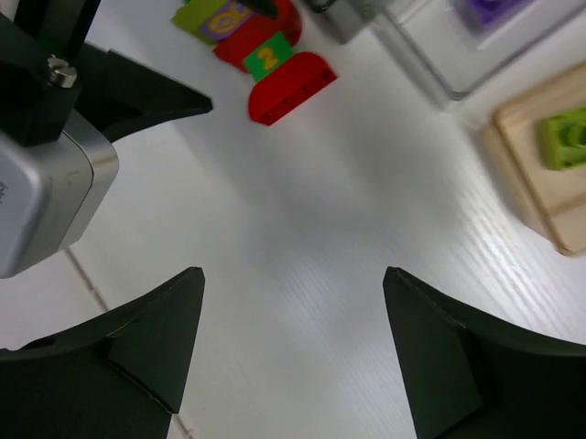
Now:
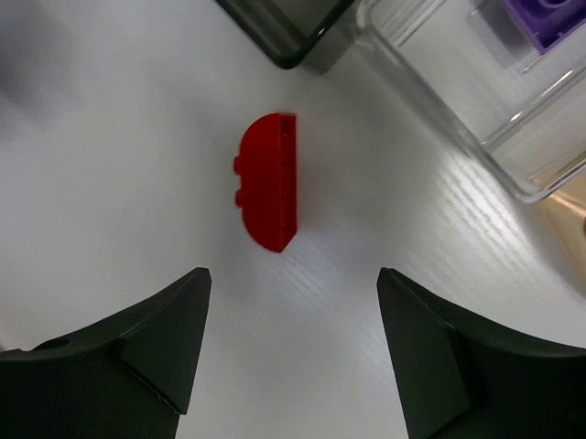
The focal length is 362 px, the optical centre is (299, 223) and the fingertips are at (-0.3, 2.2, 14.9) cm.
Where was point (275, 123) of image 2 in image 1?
[310, 62]
